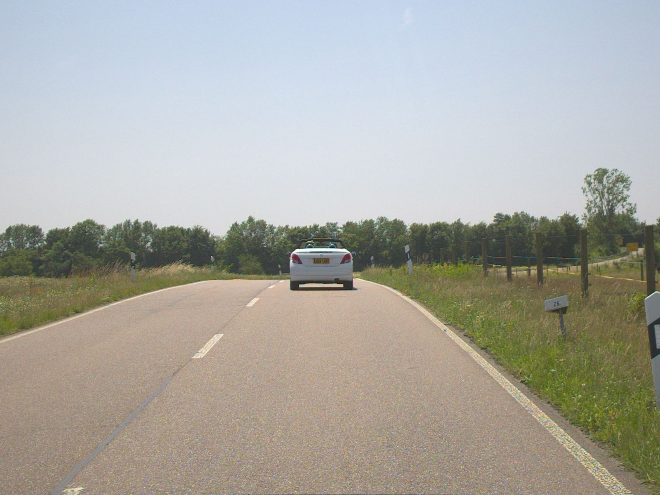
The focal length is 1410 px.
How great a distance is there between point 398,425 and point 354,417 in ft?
1.73

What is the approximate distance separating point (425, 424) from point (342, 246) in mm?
26059

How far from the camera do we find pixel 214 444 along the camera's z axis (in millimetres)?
9606

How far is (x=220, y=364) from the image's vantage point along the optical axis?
14993mm

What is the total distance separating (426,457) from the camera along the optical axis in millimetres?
9017

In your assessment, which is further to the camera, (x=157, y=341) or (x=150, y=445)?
(x=157, y=341)

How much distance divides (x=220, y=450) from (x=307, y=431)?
3.11ft

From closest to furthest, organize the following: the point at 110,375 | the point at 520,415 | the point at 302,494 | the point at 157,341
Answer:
the point at 302,494
the point at 520,415
the point at 110,375
the point at 157,341

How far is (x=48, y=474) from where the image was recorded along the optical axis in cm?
840

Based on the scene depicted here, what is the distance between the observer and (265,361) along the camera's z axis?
15452mm

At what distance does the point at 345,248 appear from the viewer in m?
36.6

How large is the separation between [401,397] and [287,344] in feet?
18.1

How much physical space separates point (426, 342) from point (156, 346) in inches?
133

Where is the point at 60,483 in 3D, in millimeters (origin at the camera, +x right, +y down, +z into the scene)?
(-1559, 1356, 8191)

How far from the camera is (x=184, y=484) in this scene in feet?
27.0

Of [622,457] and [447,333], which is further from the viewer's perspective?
[447,333]

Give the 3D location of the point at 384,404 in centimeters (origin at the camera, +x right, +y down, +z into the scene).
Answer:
(45, 130, 1178)

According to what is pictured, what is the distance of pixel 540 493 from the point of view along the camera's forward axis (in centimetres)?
793

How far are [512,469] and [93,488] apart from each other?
2552 mm

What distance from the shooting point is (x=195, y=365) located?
589 inches

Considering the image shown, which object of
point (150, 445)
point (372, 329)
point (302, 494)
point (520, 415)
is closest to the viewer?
point (302, 494)

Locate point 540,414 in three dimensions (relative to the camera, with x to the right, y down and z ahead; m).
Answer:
(1.65, 1.30, 11.07)

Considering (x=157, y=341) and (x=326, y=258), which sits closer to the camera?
(x=157, y=341)
